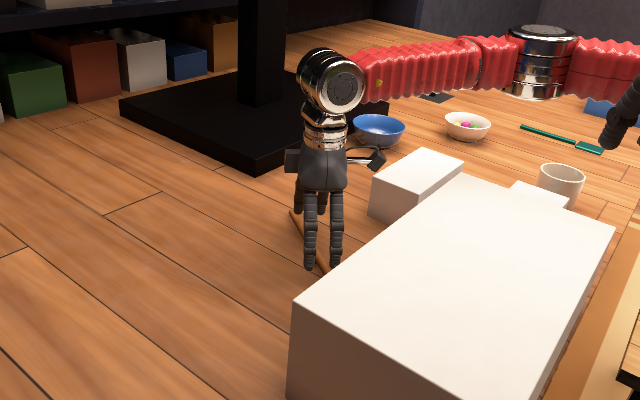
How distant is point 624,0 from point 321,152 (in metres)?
5.062

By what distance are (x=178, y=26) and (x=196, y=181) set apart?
2.659 feet

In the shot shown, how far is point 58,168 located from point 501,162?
3.012 ft

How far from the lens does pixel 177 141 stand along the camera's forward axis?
1.129 meters

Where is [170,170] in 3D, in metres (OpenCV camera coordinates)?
(-0.288, -0.057, 1.019)

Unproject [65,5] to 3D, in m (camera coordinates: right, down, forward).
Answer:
(-0.557, -0.426, 1.159)

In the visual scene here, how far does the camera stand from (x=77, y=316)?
0.661 m

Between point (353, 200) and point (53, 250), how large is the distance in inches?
19.72

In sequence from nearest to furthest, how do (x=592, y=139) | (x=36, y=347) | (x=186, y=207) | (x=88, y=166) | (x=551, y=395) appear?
(x=36, y=347) < (x=186, y=207) < (x=88, y=166) < (x=592, y=139) < (x=551, y=395)

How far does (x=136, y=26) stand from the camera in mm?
1555

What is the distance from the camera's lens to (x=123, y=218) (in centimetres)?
86.1

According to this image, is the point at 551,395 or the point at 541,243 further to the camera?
the point at 551,395

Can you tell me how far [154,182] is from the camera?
973 mm

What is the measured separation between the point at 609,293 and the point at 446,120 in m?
1.250

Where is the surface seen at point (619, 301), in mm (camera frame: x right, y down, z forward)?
(1134, 384, 2005)

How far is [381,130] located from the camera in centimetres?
125.2

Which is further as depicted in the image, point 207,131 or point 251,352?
point 207,131

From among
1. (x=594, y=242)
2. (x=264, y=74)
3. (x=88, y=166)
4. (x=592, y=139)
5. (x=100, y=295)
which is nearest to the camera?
(x=594, y=242)

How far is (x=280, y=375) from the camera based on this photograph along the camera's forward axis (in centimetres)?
60.8

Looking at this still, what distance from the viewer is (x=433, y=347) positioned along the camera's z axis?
1.549ft

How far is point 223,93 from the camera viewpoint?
4.297 feet

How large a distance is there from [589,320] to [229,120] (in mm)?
1501

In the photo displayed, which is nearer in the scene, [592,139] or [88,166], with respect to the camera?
[88,166]
